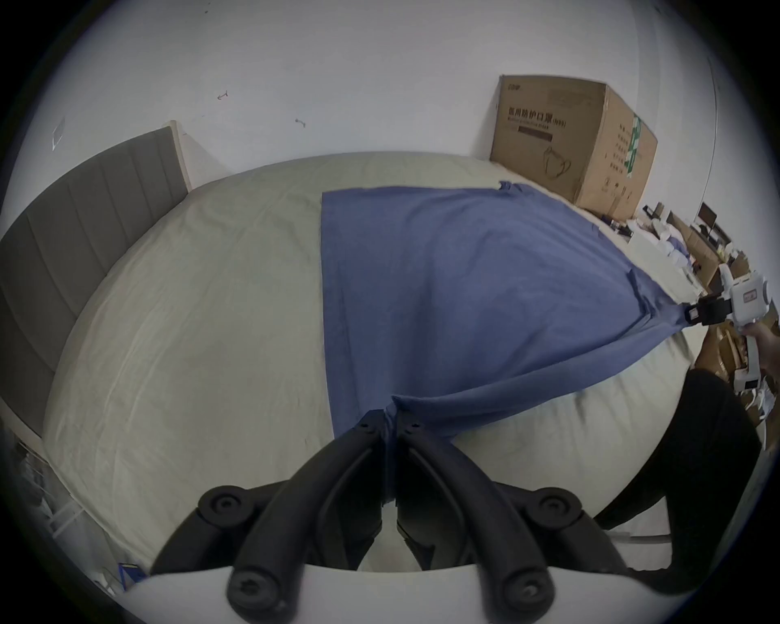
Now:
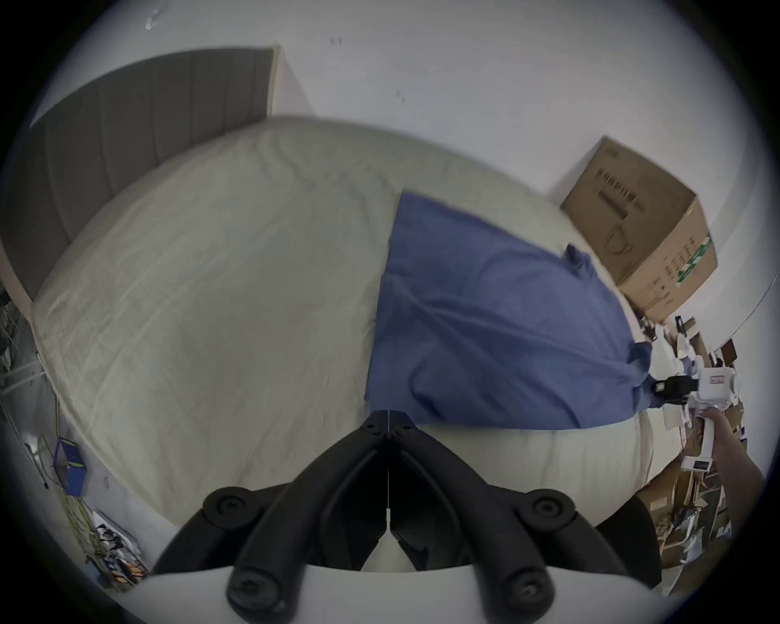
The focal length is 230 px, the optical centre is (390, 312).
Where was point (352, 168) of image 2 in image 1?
[274, 203]
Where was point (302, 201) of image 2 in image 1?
[235, 250]
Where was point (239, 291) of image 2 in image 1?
[198, 352]
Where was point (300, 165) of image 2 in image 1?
[226, 221]
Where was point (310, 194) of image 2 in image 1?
[240, 241]
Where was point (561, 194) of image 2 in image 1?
[485, 148]
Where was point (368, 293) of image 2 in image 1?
[314, 305]
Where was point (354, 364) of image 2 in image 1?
[319, 377]
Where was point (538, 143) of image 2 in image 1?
[443, 110]
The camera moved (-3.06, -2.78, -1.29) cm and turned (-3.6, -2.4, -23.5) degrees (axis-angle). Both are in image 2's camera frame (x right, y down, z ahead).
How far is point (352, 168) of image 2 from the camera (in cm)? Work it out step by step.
Match in image 1: (274, 203)
Lens distortion: too large to triangulate
Depth ≈ 39.4 cm
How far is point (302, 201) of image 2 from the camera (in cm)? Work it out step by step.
Match in image 1: (235, 250)
Lens distortion: too large to triangulate
Depth ≈ 29.2 cm
